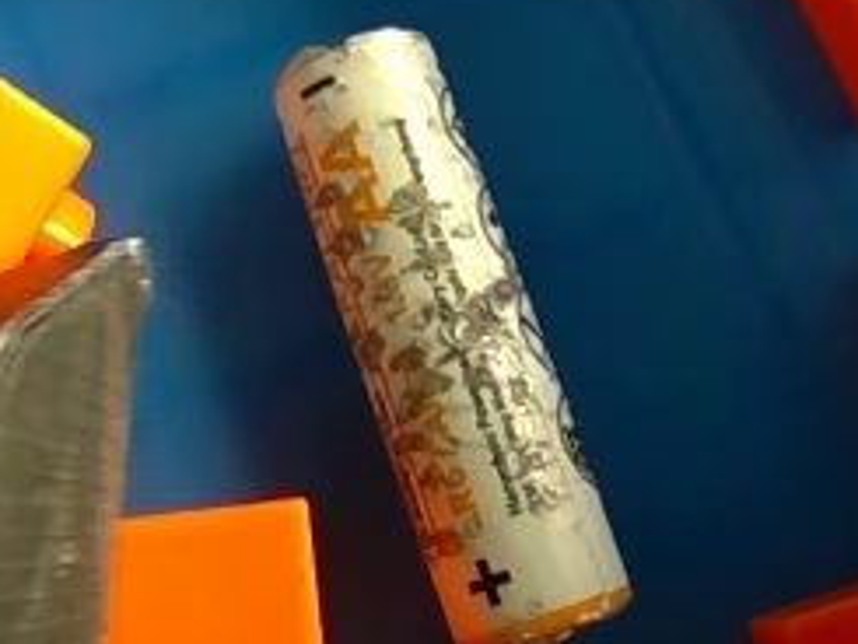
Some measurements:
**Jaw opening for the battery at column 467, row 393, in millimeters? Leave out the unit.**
13

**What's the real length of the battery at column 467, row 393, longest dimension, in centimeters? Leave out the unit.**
4.7

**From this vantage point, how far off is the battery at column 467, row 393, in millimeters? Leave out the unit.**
101

